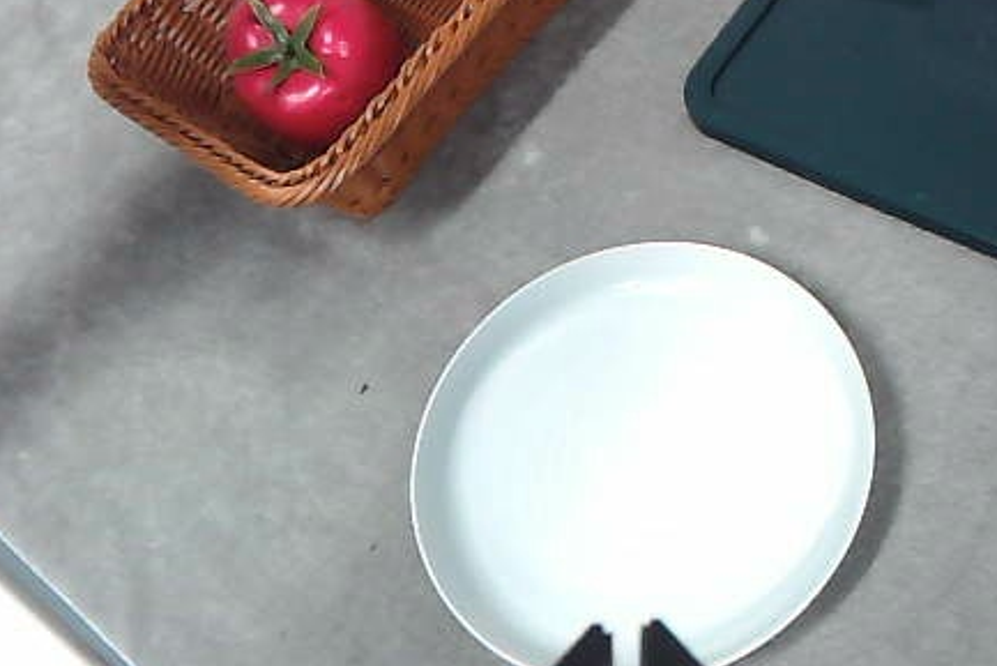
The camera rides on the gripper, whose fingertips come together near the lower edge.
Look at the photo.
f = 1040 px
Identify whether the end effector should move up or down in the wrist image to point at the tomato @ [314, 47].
Up, toward the tomato @ [314, 47].
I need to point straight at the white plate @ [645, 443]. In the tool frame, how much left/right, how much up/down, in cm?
It's 0.9 cm to the right and 9.3 cm down in the gripper's frame.
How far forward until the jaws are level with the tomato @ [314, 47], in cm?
Looks like 41.5 cm.
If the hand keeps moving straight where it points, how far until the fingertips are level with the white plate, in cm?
The white plate is 28.0 cm ahead.
